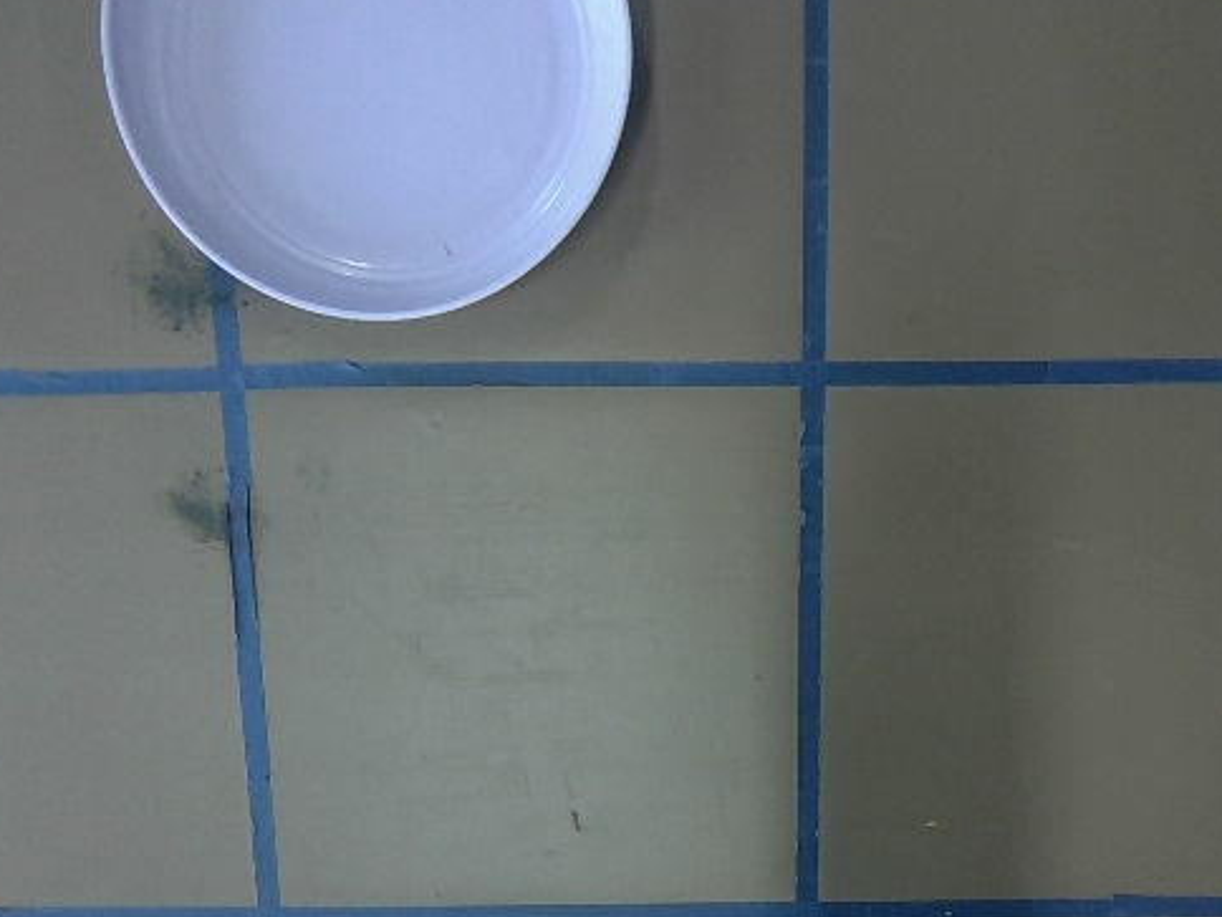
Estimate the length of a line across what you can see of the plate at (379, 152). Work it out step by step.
Physical span: about 18.3 cm
Opposite edges: (130, 154), (612, 154)
Span in pixels = 612 - 130 = 482 px
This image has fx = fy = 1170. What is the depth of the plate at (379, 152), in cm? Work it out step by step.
Distance from the camera = focal length * physical span / span in pixels = 1170 * 18.3 / 482 = 44.4 cm
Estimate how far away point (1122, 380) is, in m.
0.490
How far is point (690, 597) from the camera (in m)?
0.504
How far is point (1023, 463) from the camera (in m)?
0.495
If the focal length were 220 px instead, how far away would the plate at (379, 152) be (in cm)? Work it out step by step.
Distance from the camera = focal length * physical span / span in pixels = 220 * 18.3 / 482 = 8.4 cm
